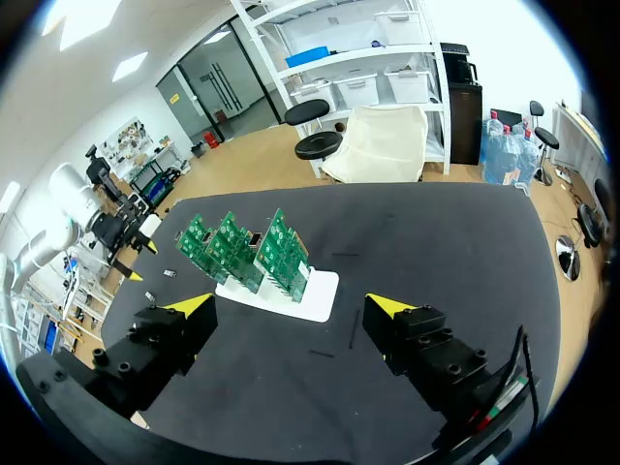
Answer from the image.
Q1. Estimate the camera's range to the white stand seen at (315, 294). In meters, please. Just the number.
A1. 0.29

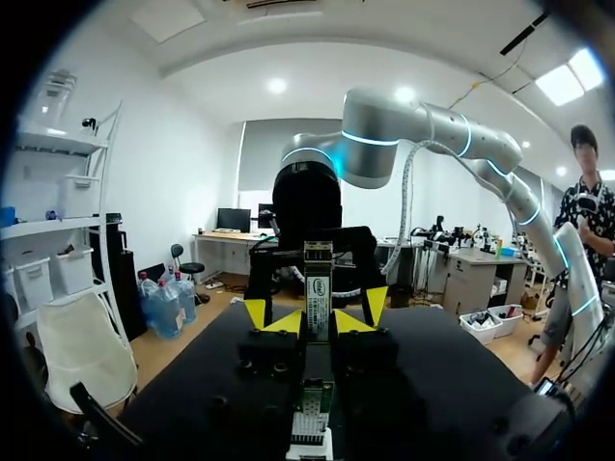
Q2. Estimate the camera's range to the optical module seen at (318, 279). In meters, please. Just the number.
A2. 0.10

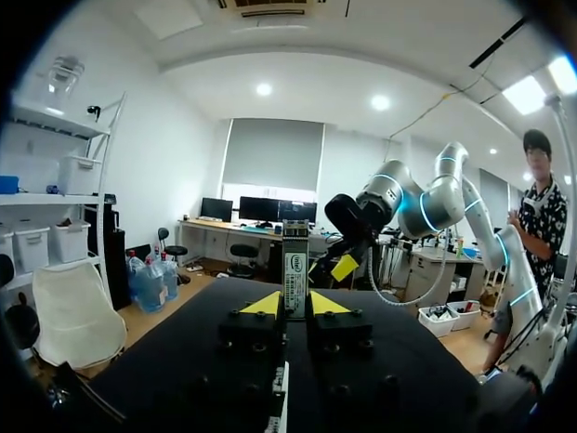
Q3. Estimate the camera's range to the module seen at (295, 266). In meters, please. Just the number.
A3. 0.11

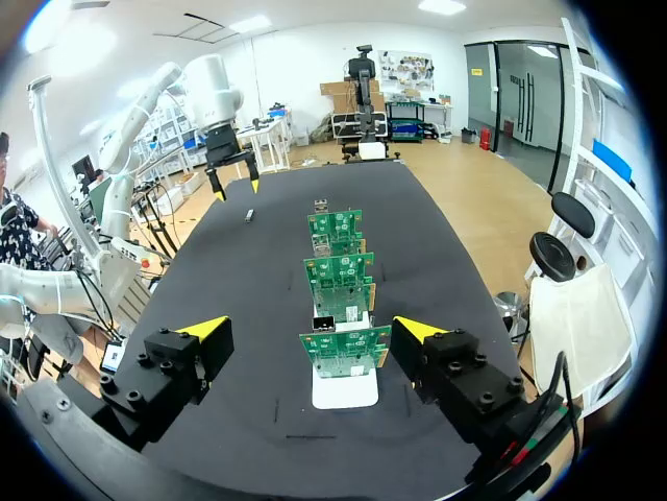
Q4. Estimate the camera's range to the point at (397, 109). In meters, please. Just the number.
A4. 3.23

